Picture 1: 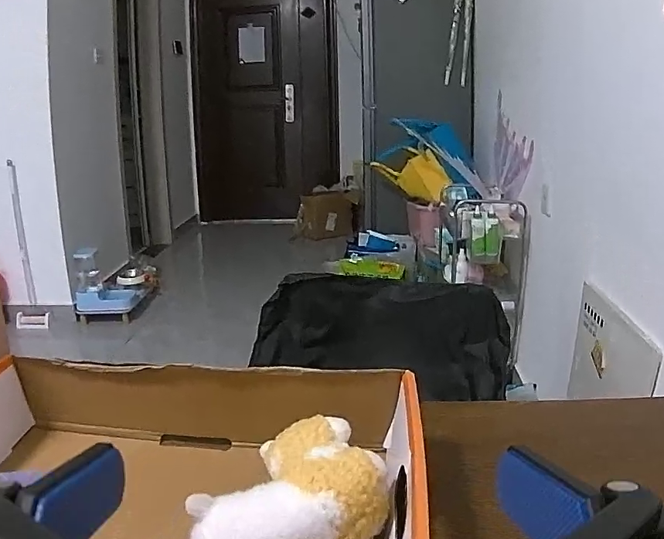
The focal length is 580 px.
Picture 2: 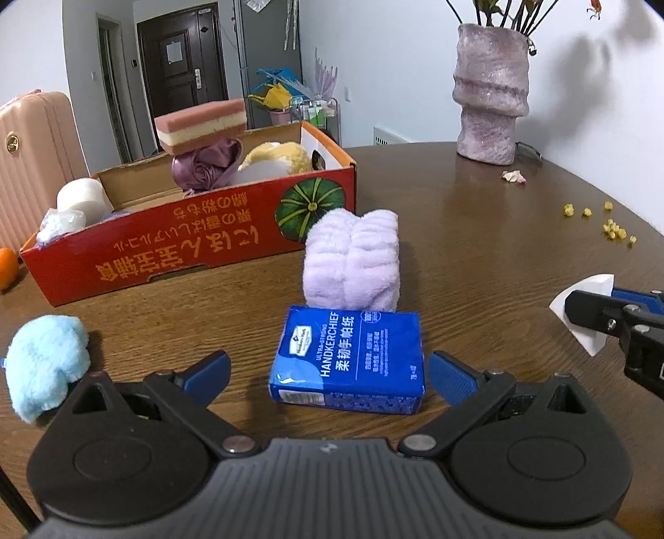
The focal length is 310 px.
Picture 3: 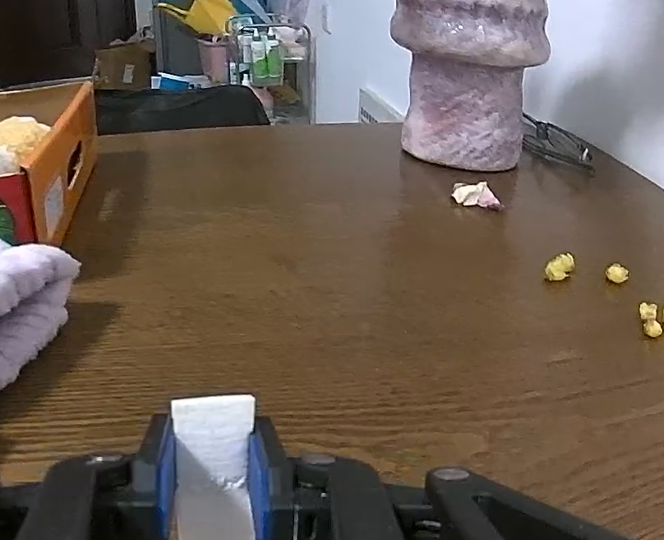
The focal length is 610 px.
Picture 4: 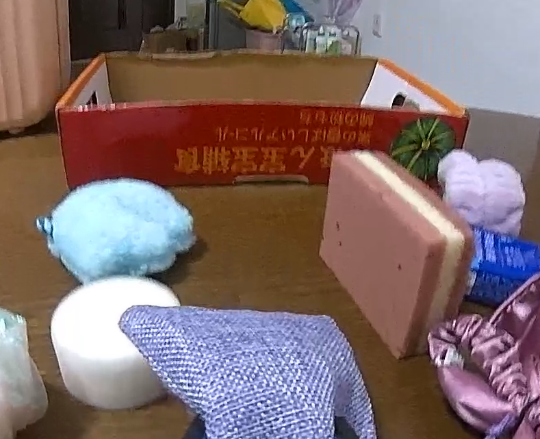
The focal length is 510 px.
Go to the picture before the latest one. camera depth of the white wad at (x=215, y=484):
0.4 ft
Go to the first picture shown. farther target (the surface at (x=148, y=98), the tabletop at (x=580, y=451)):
the surface at (x=148, y=98)
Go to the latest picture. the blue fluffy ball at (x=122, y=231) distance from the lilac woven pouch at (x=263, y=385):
0.6 ft
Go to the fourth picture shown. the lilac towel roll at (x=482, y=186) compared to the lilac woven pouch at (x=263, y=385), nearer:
the lilac woven pouch
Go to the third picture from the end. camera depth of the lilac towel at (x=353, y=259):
0.6 ft
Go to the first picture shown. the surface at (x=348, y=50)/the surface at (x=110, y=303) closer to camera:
the surface at (x=110, y=303)
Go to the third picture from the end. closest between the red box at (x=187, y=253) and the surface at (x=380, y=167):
the red box at (x=187, y=253)
